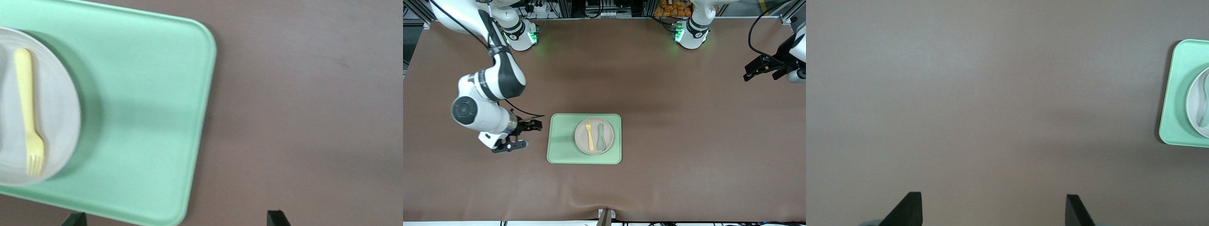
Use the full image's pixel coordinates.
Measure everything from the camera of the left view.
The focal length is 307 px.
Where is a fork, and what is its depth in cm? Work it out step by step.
Location: (27, 109)
Edge pixels: (23, 48), (37, 177)
Span in pixels = √((37 − 23)² + (177 − 48)²) = 130 px
Actual span ≈ 16.4 cm
Distance = focal length × actual span ÷ span in pixels = 307 × 16.4 ÷ 130 = 38.7 cm
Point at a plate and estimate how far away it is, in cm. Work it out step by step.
Location: (61, 116)
Edge pixels: (12, 29), (12, 185)
Span in pixels = 185 − 29 = 156 px
Actual span ≈ 20.1 cm
Distance = focal length × actual span ÷ span in pixels = 307 × 20.1 ÷ 156 = 39.6 cm
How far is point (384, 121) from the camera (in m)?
0.345
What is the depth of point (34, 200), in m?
0.406
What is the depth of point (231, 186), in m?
0.381
